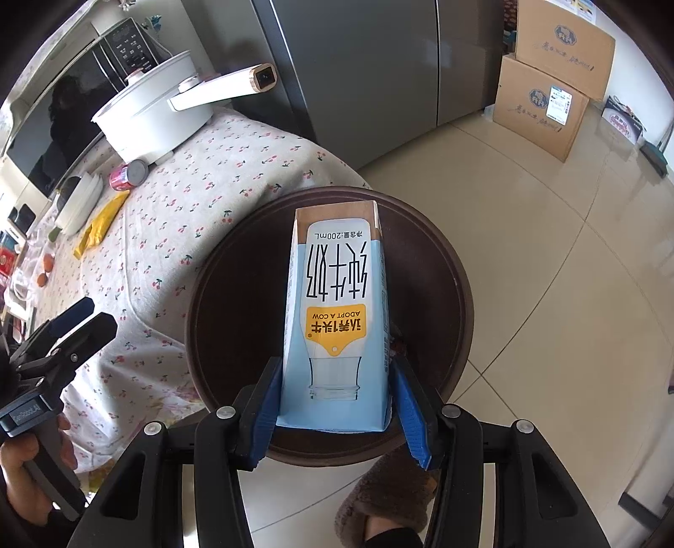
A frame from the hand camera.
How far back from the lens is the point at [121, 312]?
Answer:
Maybe 20.2 cm.
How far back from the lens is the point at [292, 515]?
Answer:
Maybe 36.4 cm.
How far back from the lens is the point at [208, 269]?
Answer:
Maybe 23.5 cm.
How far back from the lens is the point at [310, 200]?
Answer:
Maybe 25.7 cm.
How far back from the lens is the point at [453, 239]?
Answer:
Maybe 51.5 cm.
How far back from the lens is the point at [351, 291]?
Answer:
Maybe 11.4 cm.
